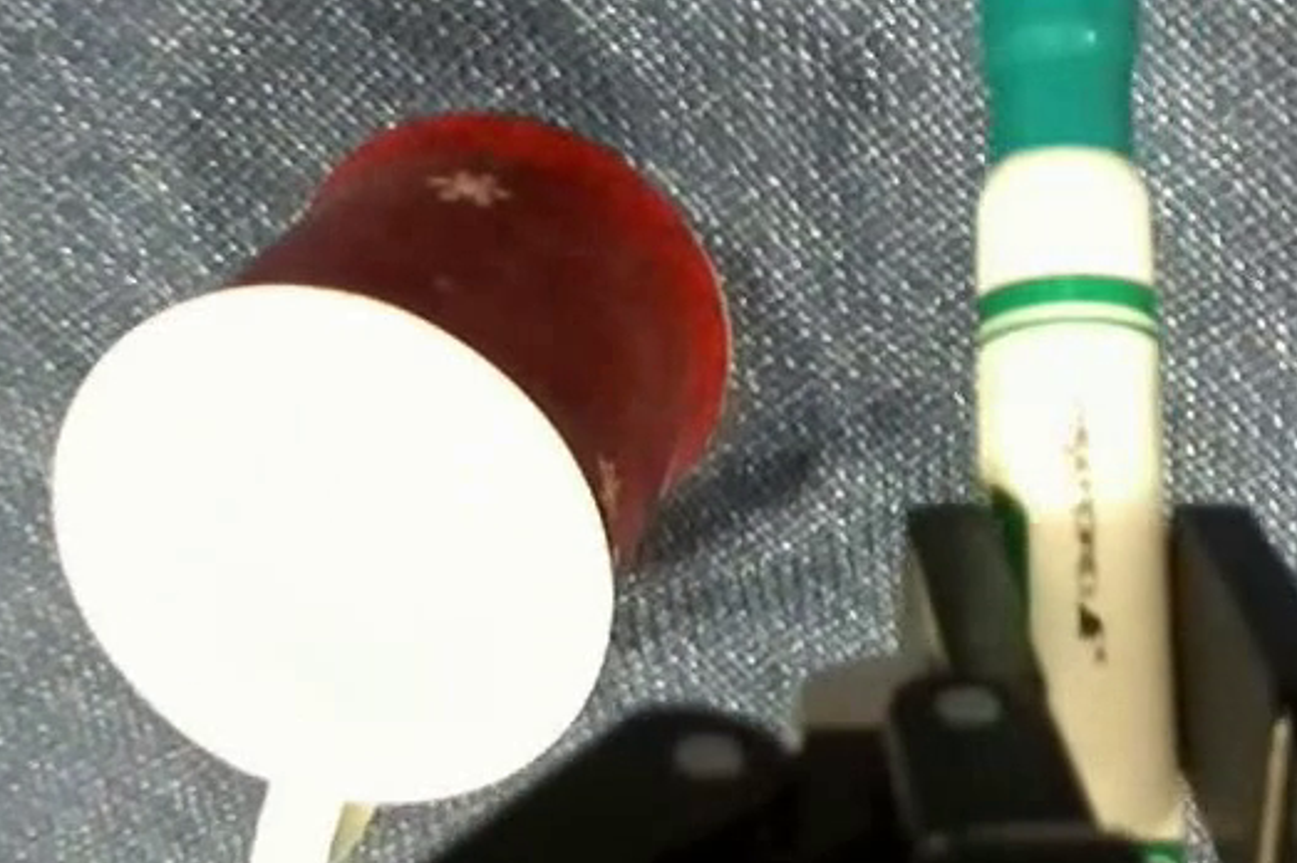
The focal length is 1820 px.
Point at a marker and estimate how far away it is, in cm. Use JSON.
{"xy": [1067, 316], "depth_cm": 17.7}
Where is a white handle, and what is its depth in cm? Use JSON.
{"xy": [306, 824], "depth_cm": 30.9}
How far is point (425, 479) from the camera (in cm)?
27.4
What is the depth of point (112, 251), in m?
0.369
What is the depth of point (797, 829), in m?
0.121
